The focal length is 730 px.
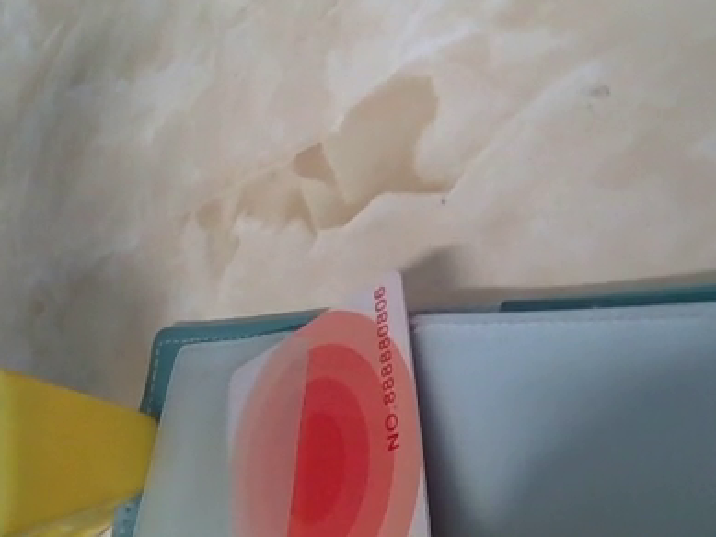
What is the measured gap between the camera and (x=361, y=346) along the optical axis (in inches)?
4.66

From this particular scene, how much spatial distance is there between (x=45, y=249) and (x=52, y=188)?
22 mm

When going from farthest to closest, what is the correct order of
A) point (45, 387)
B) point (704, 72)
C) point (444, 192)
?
point (45, 387)
point (444, 192)
point (704, 72)

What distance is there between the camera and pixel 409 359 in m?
0.109

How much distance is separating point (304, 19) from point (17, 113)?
0.173 m

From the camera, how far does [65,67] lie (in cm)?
27.1

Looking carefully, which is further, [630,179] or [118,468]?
[118,468]

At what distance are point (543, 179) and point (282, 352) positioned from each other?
0.057m

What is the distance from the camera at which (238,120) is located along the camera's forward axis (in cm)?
18.1

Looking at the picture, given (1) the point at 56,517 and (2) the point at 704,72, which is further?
(1) the point at 56,517

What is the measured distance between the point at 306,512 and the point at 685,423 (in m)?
0.063

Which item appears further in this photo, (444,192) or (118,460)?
(118,460)

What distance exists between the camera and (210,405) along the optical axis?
15.2cm

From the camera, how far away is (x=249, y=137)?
6.95 inches

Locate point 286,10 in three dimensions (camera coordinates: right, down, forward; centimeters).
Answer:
(-1.7, -6.1, 17.7)

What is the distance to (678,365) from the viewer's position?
8.5cm

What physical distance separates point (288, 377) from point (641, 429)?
6.6cm

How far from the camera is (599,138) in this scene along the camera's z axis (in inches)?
4.25

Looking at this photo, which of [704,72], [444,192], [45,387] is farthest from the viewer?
[45,387]

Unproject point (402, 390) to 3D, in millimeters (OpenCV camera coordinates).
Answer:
(7, 19, 109)

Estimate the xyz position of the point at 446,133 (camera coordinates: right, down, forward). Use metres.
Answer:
(0.016, -0.024, 0.131)

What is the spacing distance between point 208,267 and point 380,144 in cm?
5.8

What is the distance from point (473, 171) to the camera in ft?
0.408
